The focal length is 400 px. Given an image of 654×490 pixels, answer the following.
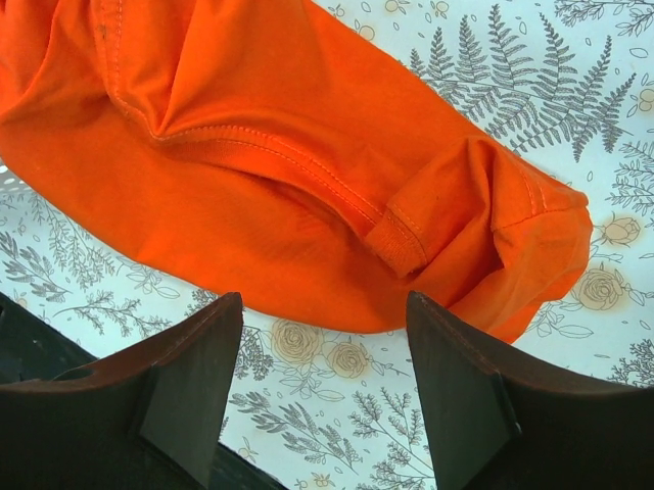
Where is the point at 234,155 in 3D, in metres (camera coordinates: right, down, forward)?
(-0.057, -0.058, 0.246)

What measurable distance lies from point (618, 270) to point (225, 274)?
0.259m

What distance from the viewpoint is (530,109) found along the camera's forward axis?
258 millimetres

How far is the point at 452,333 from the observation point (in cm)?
10.1

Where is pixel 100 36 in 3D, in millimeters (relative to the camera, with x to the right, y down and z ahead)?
(-118, -112, 207)

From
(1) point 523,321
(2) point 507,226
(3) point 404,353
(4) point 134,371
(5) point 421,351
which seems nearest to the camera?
(4) point 134,371

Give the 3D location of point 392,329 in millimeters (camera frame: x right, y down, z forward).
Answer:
(41, 50, 250)

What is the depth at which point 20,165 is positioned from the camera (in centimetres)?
21.6

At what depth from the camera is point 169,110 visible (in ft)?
0.706

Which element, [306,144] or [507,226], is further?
[306,144]

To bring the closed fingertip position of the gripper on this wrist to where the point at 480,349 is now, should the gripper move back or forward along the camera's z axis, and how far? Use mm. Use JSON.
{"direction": "back", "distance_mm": 59}

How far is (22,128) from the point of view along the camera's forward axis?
8.19 inches

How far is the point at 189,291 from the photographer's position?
0.315 metres

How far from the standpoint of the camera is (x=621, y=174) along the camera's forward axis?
249 millimetres

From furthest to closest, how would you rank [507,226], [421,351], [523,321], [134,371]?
[523,321] > [507,226] > [421,351] > [134,371]

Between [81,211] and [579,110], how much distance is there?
319 millimetres

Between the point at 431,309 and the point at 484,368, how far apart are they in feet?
0.138

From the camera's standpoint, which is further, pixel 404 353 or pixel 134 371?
pixel 404 353

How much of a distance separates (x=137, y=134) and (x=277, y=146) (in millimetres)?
87

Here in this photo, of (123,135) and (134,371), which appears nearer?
(134,371)

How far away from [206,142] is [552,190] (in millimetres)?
189

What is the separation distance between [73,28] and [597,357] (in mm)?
360

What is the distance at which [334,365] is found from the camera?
0.294 meters

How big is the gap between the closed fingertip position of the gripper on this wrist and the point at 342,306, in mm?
114

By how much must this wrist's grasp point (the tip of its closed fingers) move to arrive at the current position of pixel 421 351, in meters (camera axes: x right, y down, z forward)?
(0.032, 0.014, -0.020)

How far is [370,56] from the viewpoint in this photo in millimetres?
268

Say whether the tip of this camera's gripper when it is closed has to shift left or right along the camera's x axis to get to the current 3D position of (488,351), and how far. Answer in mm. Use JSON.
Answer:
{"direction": "right", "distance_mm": 37}
